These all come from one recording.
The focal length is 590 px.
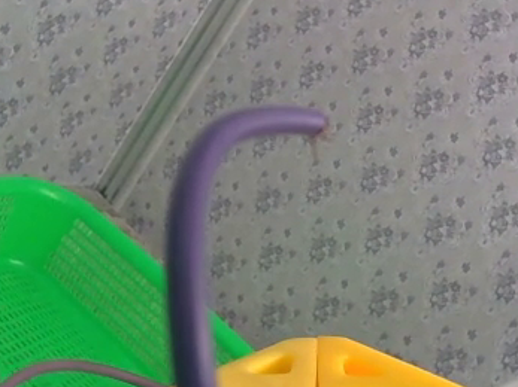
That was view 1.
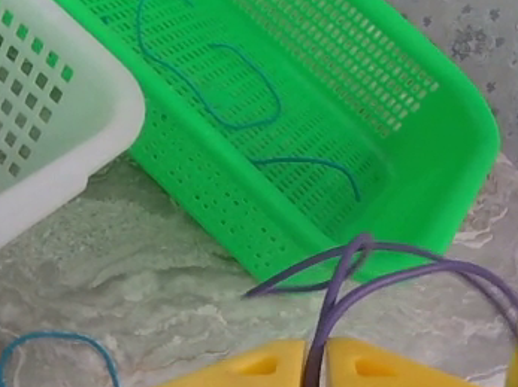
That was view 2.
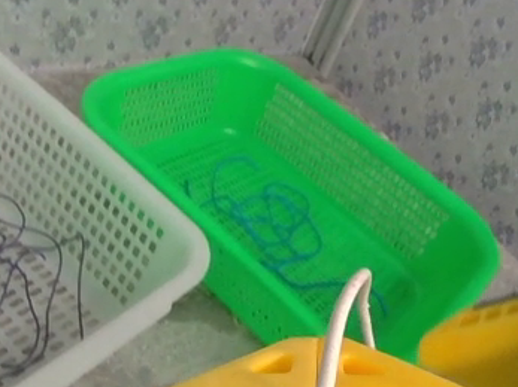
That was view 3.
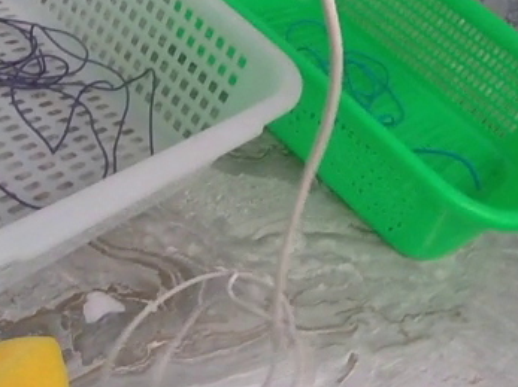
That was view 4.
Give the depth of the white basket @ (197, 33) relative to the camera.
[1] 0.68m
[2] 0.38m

[2]

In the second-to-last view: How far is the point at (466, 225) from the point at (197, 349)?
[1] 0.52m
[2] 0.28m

[2]

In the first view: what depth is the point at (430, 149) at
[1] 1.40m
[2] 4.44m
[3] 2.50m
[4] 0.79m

[4]

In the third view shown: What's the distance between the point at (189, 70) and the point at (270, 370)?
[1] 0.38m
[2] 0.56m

[2]

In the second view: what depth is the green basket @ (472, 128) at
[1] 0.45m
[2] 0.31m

[1]

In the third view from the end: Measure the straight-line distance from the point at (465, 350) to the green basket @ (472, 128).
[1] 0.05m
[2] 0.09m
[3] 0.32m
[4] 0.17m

[4]

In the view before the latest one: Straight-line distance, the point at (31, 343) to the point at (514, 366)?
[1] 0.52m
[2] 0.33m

[2]

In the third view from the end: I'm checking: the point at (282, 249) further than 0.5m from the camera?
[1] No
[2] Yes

[1]

